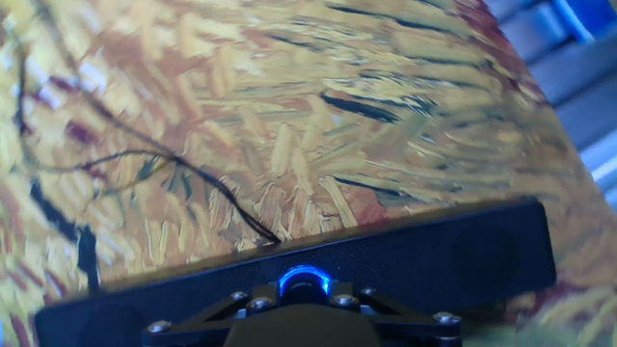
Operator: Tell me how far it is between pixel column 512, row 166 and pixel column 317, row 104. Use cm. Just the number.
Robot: 15.6
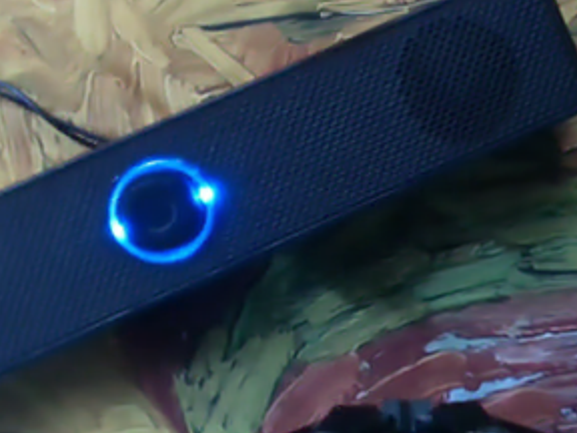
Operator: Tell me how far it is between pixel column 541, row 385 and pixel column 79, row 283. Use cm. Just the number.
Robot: 18.3
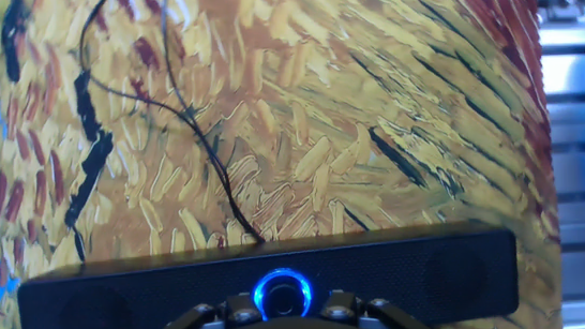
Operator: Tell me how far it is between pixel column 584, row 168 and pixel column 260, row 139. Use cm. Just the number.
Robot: 26.1
